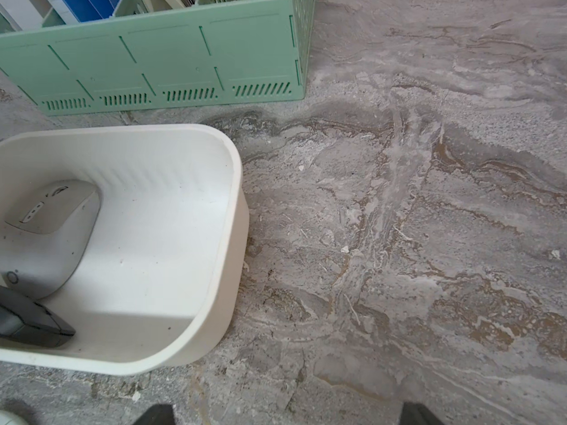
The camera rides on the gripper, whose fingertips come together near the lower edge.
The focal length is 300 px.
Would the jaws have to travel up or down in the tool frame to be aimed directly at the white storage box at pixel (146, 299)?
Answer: down
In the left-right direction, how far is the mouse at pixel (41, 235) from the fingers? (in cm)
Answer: 20.7 cm left
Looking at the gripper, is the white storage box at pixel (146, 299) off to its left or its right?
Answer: left
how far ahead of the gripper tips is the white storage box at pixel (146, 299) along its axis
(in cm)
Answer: roughly 14.0 cm
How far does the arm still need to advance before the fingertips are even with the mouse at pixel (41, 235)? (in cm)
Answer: roughly 16.3 cm
